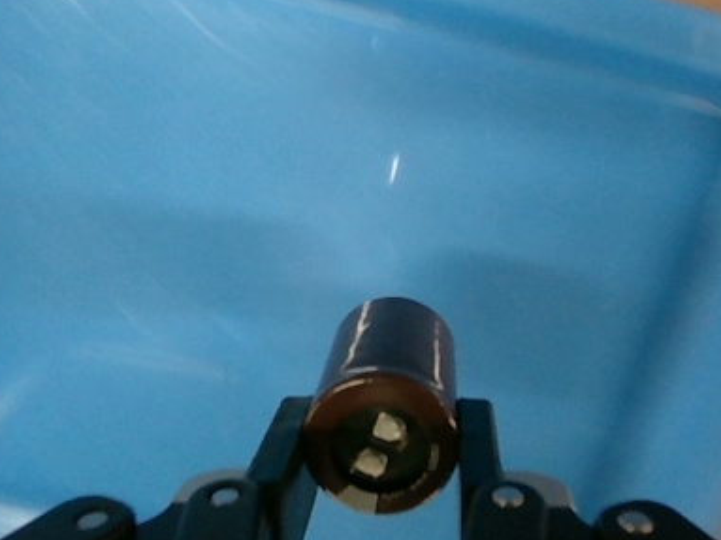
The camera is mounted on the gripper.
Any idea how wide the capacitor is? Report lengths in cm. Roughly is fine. 3 cm.
